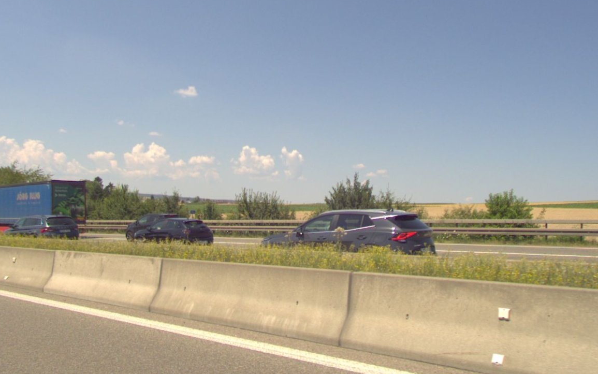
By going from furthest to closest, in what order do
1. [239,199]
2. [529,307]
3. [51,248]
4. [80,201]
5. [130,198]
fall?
1. [130,198]
2. [239,199]
3. [80,201]
4. [51,248]
5. [529,307]

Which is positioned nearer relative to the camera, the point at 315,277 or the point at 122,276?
the point at 315,277

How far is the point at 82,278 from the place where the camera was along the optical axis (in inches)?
366

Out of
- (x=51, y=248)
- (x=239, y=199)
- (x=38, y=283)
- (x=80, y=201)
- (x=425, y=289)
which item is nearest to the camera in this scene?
(x=425, y=289)

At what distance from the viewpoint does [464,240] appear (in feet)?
33.8

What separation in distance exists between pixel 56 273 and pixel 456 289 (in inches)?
312

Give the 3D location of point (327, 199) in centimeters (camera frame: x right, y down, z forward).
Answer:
(184, 80, 3437)

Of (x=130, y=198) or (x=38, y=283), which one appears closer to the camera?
(x=38, y=283)

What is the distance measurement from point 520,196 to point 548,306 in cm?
2556

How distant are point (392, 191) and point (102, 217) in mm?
30315

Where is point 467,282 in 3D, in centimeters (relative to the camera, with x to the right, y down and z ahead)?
(165, 92, 521)

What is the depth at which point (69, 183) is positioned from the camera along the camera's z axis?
3436 centimetres

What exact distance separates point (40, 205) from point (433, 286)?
34.8m

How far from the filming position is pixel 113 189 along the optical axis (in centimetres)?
5077

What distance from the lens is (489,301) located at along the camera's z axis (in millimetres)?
5036

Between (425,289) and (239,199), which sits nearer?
(425,289)

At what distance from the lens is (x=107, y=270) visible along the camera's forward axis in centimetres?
884

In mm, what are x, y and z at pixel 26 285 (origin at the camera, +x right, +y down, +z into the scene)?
(-5666, 1977, 10253)

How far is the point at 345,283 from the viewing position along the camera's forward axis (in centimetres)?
603

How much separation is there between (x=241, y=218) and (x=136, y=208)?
13.2 meters

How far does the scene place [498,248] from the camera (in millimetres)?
7724

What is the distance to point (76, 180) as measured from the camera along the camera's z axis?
34.9 m

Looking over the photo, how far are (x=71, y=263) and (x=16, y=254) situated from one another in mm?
2384
